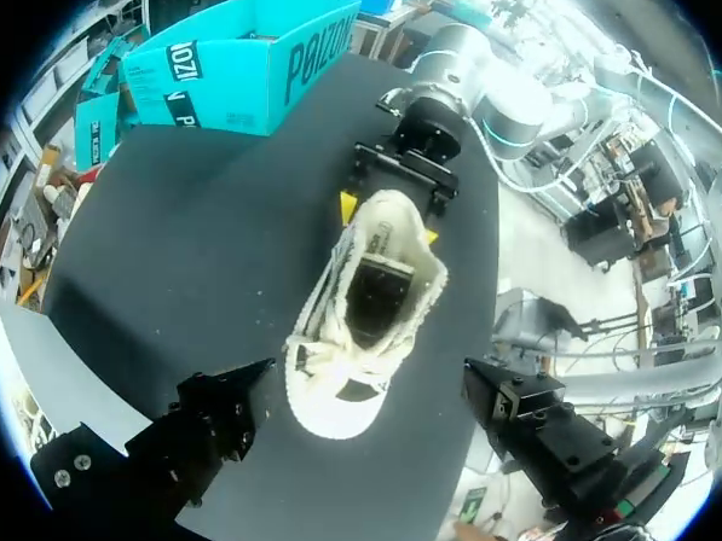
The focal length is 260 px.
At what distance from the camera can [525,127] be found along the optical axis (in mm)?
271

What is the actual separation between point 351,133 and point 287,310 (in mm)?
280

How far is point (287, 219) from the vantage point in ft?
0.941

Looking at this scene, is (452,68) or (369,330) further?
(452,68)

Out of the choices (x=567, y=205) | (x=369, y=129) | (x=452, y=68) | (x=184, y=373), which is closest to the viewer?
(x=184, y=373)

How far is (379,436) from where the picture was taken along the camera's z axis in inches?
9.22

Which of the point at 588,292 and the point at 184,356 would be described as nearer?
the point at 184,356

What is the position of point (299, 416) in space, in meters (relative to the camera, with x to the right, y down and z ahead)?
(-0.056, 0.130, 0.198)

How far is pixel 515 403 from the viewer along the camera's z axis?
59mm

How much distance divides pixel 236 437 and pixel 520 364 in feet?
3.425

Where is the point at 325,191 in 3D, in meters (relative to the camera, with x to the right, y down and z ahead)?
(-0.045, -0.100, 0.311)

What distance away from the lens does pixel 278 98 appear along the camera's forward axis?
0.278 m

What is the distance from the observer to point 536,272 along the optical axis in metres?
1.385

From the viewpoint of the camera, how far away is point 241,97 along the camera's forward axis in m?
0.246

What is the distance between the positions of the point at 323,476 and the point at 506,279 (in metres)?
1.396

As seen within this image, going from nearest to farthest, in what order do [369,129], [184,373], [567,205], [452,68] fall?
[184,373] < [452,68] < [369,129] < [567,205]

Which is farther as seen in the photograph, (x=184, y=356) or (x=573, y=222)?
(x=573, y=222)

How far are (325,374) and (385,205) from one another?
189 millimetres

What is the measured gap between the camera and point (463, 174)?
1.277 ft

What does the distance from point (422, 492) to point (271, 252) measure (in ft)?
1.124

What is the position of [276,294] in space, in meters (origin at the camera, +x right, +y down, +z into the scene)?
(-0.089, 0.024, 0.258)

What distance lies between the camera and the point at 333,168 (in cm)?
32.5

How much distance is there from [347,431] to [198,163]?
0.371 meters
